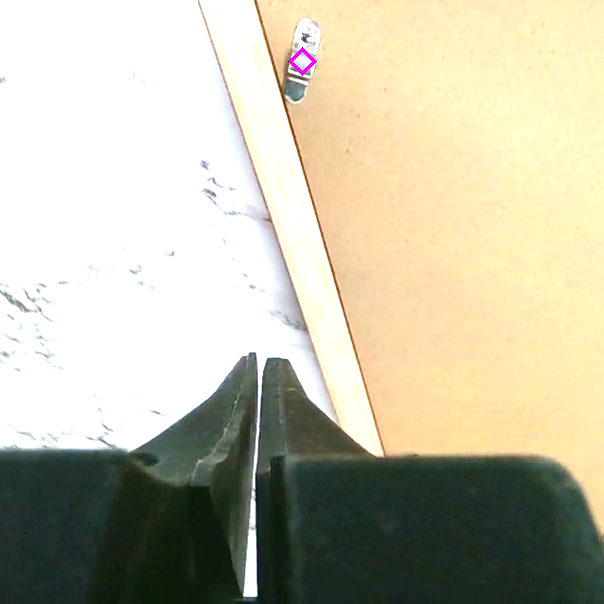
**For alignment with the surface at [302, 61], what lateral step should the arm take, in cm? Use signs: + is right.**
1.1

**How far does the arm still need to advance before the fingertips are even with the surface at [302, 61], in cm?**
7.2

